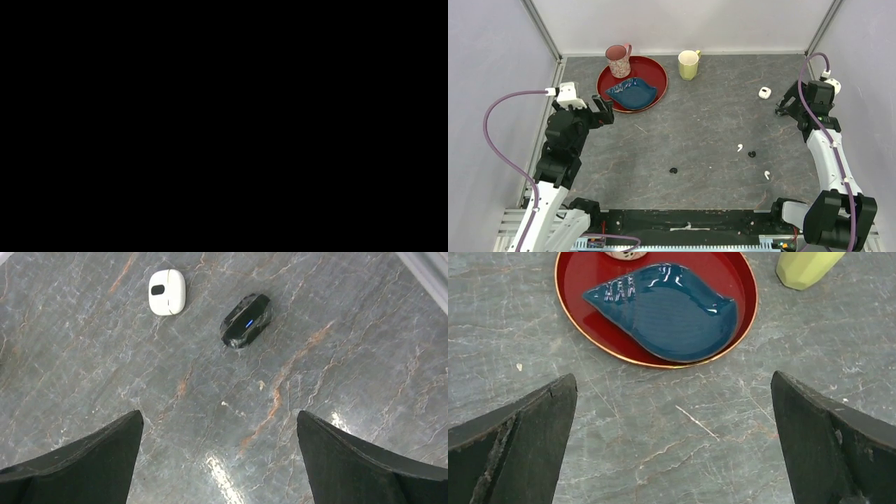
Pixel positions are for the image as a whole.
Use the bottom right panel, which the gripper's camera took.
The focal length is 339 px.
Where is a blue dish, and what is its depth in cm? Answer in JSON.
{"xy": [664, 307], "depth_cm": 48.6}
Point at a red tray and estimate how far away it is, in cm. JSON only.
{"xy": [733, 268], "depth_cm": 57.2}
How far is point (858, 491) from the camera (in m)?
0.078
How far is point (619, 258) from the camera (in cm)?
51.7
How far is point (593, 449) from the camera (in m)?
0.387
